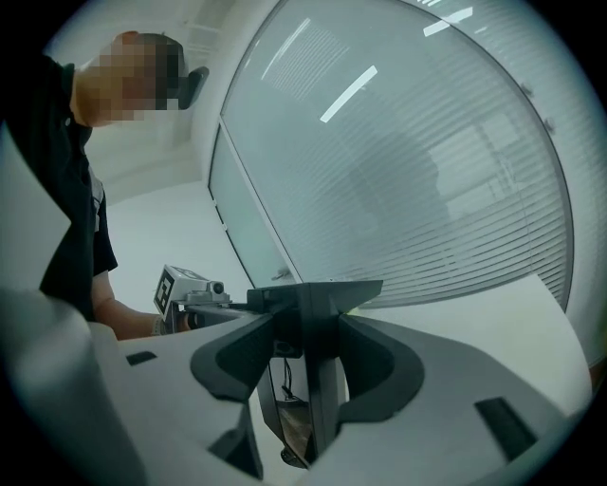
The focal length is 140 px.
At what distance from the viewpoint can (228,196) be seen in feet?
3.777

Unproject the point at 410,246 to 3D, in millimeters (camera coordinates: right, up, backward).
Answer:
(321, -11, -380)

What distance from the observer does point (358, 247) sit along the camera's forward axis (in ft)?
1.653

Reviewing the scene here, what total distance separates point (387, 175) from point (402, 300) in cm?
43.1

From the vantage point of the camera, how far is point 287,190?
634 mm

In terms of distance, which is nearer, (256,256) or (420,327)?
(420,327)

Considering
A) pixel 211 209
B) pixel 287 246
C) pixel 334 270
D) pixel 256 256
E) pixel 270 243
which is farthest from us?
pixel 211 209

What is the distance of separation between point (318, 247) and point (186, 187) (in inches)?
70.01

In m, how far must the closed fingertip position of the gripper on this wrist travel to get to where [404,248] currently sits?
0.430

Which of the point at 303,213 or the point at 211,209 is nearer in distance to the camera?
the point at 303,213

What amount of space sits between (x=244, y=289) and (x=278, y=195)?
1146mm

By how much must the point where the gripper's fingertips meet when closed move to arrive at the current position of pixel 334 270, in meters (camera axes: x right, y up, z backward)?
(0.138, -0.069, -0.514)

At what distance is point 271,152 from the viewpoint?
2.022 ft

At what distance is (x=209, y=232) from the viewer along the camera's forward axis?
1389 millimetres

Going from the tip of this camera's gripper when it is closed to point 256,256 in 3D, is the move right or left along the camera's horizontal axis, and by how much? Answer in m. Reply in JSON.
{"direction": "left", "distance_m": 0.386}

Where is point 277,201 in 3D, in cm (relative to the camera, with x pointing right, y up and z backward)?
(-14.0, 20.9, -70.9)

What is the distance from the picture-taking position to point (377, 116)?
300mm

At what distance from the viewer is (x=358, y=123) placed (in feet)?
1.132

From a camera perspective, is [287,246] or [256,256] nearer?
[287,246]

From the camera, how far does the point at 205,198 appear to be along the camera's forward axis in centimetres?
146.0

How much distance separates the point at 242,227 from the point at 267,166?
0.624 meters

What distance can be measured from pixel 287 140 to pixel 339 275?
631 mm

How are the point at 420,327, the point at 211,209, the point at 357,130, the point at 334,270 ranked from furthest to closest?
the point at 211,209, the point at 334,270, the point at 357,130, the point at 420,327

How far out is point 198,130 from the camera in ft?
4.029

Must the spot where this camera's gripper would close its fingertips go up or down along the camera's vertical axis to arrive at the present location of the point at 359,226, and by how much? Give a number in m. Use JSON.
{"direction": "up", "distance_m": 0.109}

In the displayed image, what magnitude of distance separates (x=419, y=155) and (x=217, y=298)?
0.538m

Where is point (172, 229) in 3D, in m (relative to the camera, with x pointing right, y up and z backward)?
(-1.374, 0.138, -1.168)
